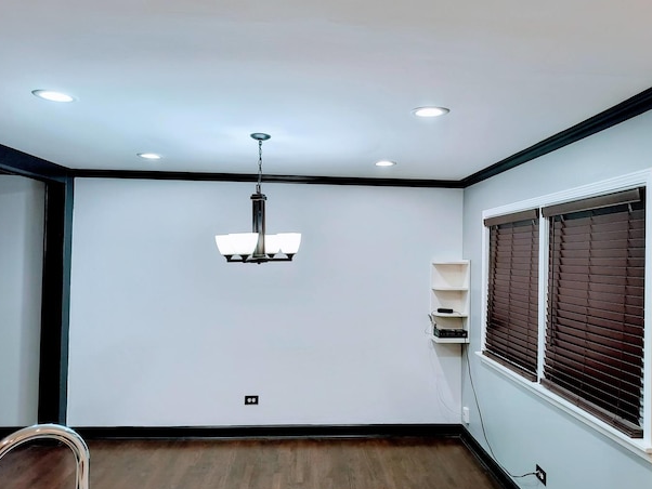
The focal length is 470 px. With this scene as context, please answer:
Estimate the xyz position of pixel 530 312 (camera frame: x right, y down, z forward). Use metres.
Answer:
(1.42, 0.47, 3.22)

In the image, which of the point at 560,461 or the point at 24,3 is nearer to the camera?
the point at 24,3

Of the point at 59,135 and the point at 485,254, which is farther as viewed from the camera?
the point at 485,254

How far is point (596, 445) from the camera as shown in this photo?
2415 mm

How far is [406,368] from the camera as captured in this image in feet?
14.7

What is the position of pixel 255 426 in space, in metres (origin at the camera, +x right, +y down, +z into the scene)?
(-0.66, 1.71, 4.38)

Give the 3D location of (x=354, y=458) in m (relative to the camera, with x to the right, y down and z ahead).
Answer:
(0.24, 1.81, 3.95)

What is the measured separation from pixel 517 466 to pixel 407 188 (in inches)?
98.8

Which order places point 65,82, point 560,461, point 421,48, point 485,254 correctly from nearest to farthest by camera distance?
point 421,48 → point 65,82 → point 560,461 → point 485,254

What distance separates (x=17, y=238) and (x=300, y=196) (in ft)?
8.44

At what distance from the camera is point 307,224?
4.46 metres

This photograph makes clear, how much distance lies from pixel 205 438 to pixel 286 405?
80cm

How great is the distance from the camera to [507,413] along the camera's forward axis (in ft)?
11.4

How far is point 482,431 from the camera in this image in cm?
399

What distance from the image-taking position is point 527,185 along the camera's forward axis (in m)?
3.22

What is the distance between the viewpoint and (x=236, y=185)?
4.42m

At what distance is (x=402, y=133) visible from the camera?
9.29ft

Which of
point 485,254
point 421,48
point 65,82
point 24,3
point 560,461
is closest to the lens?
point 24,3

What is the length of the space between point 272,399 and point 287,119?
2847 millimetres

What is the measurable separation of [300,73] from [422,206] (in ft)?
9.37

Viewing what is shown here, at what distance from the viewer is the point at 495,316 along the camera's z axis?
149 inches

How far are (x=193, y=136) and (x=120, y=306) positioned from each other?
6.92 feet

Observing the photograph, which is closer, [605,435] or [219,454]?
[605,435]
